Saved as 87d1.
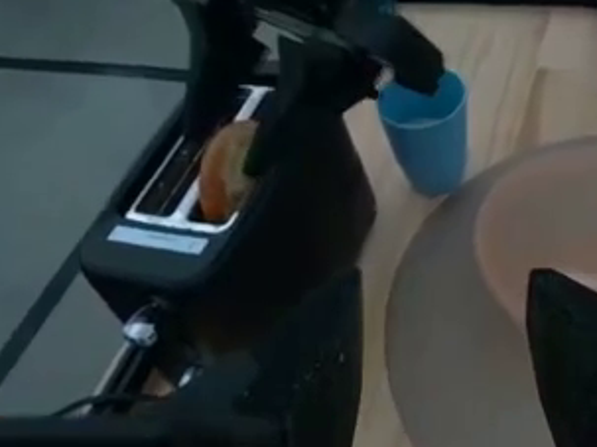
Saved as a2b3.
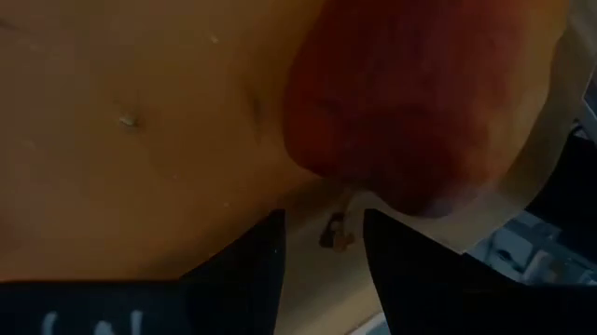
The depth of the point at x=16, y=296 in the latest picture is 0.033 m.
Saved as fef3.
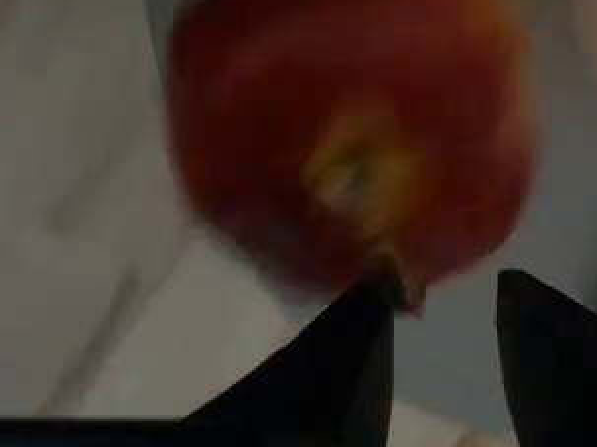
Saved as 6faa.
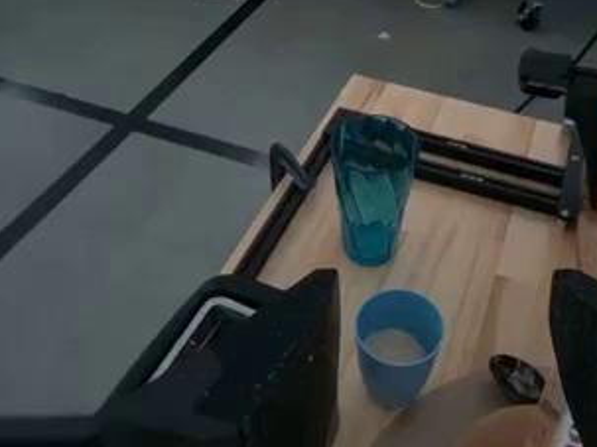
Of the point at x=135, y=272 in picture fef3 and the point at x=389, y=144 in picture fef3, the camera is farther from the point at x=135, y=272 in picture fef3.
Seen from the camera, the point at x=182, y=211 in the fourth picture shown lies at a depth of 1.967 m.
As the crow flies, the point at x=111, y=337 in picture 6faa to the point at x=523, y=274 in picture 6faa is 1.216 m.
